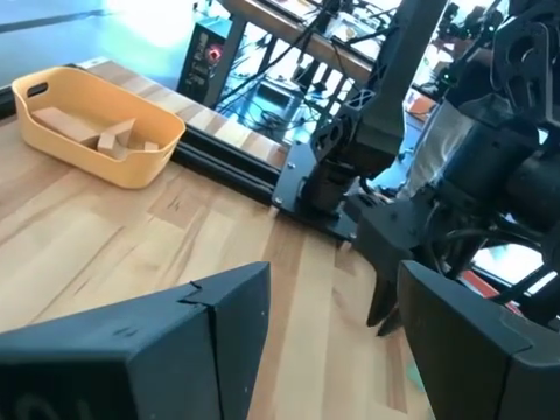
Guess how far the spot at pixel (158, 29) is from the lens. 119.9 inches
Guess how far the spot at pixel (370, 376) is from the lens. 14.0 inches
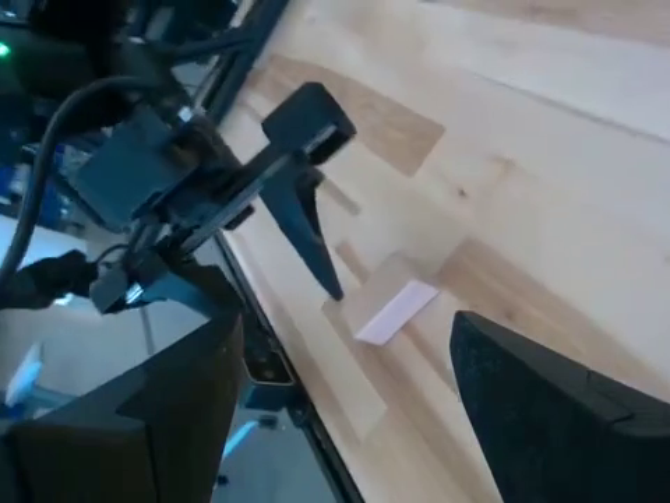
Guess how far the spot at pixel (570, 204) is from the lens. 10.4 inches
Guess how far the spot at pixel (464, 329) is from the lens. 4.0 inches
